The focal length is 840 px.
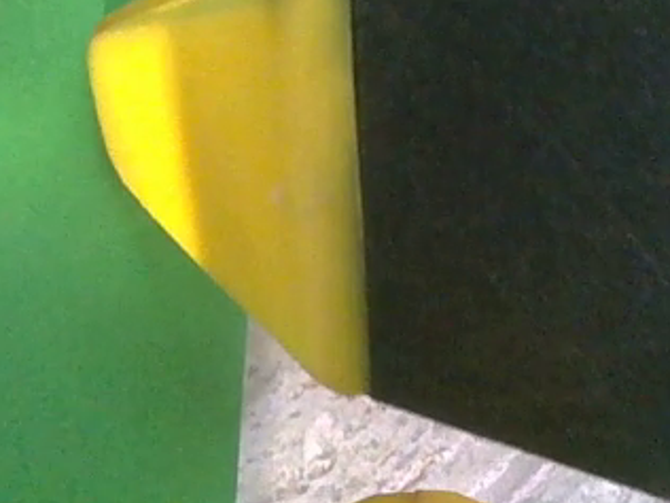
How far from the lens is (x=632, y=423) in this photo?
6.1cm

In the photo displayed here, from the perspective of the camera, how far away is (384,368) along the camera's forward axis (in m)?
0.067

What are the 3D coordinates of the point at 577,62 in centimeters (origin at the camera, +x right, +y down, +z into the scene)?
(1.5, -1.2, 5.0)

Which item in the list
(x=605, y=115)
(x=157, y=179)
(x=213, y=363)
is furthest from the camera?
(x=213, y=363)

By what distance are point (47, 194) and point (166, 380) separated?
2.7 centimetres

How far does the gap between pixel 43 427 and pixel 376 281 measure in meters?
0.050

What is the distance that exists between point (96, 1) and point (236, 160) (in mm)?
32

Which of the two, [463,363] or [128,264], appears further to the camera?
[128,264]

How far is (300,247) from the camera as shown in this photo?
63 mm

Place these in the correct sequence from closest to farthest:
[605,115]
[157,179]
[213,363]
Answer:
[605,115]
[157,179]
[213,363]

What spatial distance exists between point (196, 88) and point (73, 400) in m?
0.045

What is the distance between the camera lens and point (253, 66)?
0.194ft

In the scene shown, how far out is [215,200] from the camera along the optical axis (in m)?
0.072

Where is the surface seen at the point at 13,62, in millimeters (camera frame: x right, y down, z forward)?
(-31, -19, 83)

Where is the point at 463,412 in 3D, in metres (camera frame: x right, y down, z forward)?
(0.010, 0.013, 0.066)

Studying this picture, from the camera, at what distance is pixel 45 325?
9.2 centimetres

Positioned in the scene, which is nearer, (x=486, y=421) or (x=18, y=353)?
(x=486, y=421)

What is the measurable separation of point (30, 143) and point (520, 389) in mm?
55

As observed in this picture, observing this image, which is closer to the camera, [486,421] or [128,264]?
[486,421]

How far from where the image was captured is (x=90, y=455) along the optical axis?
98 mm

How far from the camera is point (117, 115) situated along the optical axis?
0.082 meters

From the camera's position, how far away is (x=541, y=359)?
0.061 meters

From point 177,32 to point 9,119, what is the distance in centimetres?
2.7
